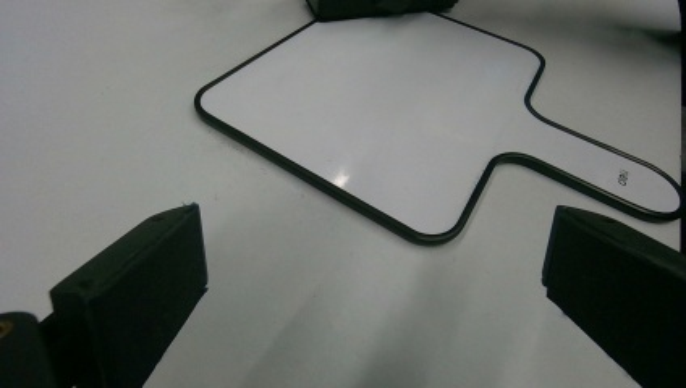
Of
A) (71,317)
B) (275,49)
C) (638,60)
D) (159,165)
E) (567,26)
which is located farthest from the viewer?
(567,26)

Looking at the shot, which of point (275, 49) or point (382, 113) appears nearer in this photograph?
point (382, 113)

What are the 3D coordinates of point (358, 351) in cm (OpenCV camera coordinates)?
(0.6, 5.8, 12.7)

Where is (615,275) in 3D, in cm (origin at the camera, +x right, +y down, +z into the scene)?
(5.4, 1.6, 6.9)

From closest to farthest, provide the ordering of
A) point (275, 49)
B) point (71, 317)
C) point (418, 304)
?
point (71, 317) → point (418, 304) → point (275, 49)

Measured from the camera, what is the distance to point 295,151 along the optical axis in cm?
18.3

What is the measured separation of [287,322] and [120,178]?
0.356 feet

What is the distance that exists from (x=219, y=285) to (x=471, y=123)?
0.16m

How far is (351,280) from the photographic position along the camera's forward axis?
144 millimetres

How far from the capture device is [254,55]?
0.23 meters

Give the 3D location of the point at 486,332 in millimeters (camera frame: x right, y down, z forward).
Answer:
(56, 54, 135)

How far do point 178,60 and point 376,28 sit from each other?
14.4cm

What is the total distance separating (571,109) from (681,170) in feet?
0.22

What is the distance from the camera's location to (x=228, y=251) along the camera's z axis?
5.83 inches

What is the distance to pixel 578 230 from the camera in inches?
3.03

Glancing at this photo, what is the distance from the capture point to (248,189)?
0.552ft

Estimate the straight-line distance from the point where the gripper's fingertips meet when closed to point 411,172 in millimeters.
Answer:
74

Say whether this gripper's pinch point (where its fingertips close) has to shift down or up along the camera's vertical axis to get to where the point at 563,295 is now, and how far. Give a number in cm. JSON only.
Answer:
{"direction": "down", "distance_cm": 1.7}

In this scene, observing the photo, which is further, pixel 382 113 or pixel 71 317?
pixel 382 113

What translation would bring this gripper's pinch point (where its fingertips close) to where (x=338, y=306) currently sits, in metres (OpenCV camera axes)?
(-0.012, 0.038, 0.025)

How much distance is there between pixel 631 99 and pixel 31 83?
15.17 inches

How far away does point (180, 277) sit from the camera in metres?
0.08

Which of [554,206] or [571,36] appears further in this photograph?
[571,36]

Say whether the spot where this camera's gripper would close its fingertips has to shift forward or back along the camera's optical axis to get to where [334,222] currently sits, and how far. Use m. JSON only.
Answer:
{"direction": "forward", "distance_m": 0.048}

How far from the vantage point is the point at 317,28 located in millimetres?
261

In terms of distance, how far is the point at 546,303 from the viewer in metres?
0.14

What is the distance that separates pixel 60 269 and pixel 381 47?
225 millimetres
